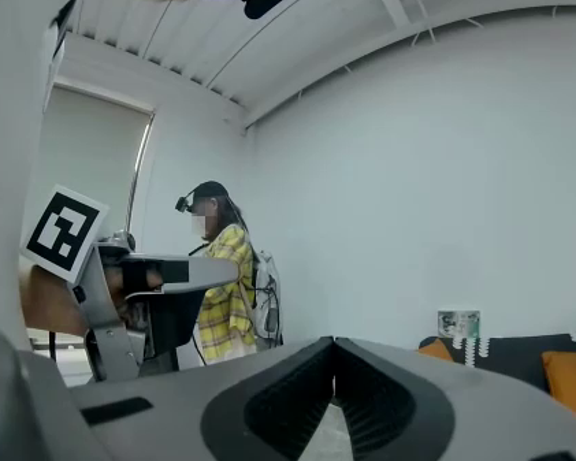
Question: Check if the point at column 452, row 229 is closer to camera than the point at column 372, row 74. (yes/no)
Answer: Yes

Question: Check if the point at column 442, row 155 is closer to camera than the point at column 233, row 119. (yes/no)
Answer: Yes

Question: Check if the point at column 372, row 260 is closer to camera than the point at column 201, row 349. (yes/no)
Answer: No

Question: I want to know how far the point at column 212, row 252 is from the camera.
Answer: 92.4 cm

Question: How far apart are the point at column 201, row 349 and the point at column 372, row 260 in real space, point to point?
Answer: 105.0 cm

